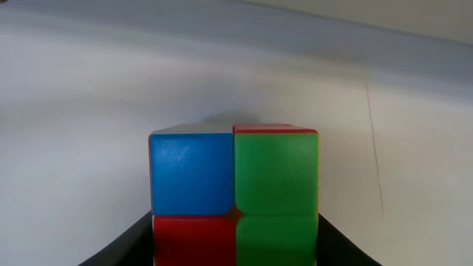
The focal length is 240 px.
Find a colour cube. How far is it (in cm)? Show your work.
Pixel: (233, 172)
Edge pixels: (151, 194), (317, 194)
Span in the image = 317 - 151 = 166 px
True span ≈ 4.9 cm
Depth = focal length · true span / span in the image = 240 · 4.9 / 166 = 7.1 cm
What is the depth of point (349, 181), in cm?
15.6
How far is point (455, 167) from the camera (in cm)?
17.4
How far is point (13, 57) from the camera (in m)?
0.15
